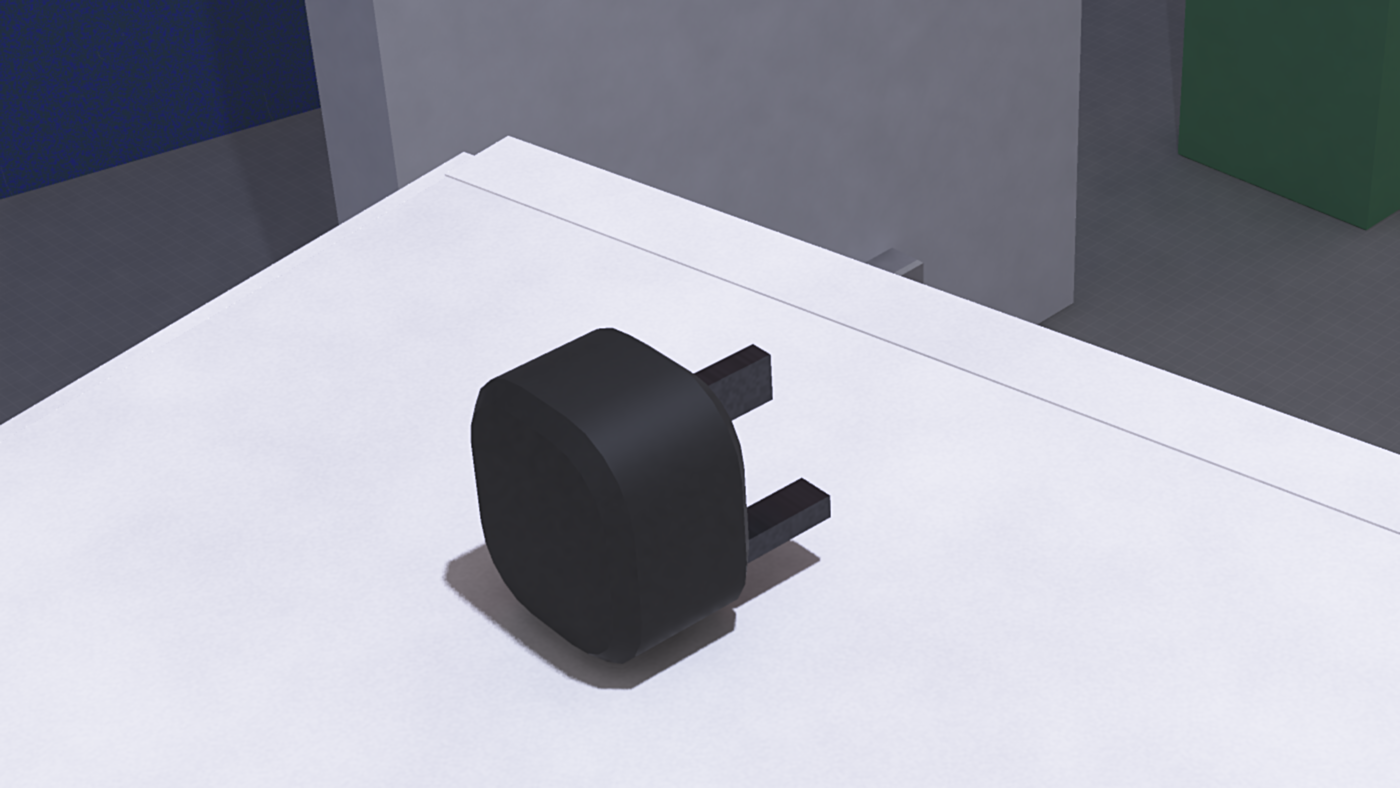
Need depth of the plug seen at [626, 489] from the camera.
a: 0.7 m
b: 1.6 m
c: 0.4 m
d: 3.2 m
c
I need to know which is nearer the camera, pixel [103, 14] or pixel [529, 31].
a: pixel [529, 31]
b: pixel [103, 14]
a
How far away does pixel [449, 119] sit from the point where this was shot?
a: 0.6 m
b: 1.1 m
c: 2.2 m
d: 0.3 m
c
How far is pixel [1341, 415] from where the picture was taken?
a: 1.4 m
b: 5.4 m
c: 2.7 m
c
How far into the scene is pixel [1284, 400], counting from the camera?
a: 2.8 m
b: 4.3 m
a
How much distance separates the camera from pixel [728, 674]?
a: 0.2 m
b: 0.4 m
b
